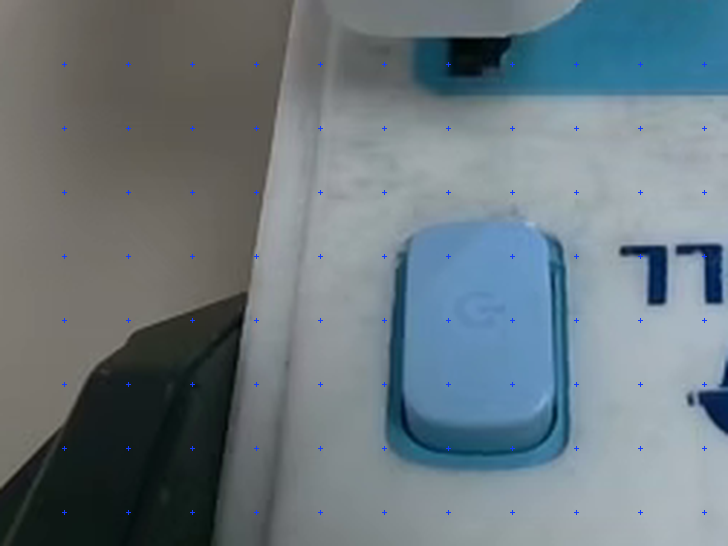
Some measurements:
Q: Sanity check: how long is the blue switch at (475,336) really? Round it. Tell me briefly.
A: Looks like 0.02 m.
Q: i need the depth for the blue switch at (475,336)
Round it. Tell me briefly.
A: Close to 0.08 m.
